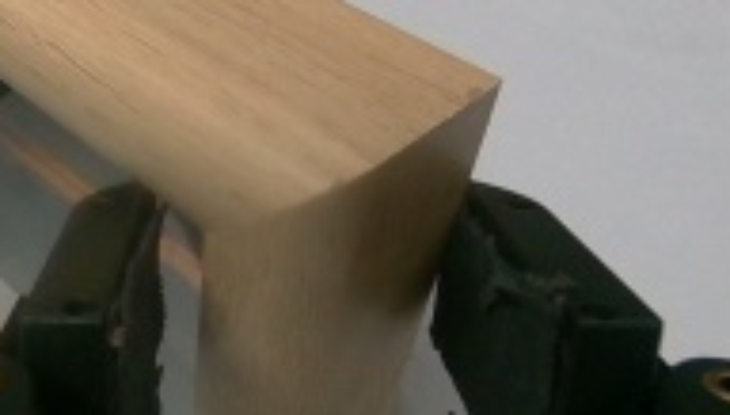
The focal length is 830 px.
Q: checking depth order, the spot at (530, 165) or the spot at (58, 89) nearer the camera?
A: the spot at (58, 89)
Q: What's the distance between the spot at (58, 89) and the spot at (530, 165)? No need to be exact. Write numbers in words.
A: seventeen centimetres
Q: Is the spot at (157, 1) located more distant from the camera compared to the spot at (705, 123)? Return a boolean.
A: false
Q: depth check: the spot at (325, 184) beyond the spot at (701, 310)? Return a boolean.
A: false
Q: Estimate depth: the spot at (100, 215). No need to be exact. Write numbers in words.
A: eight centimetres
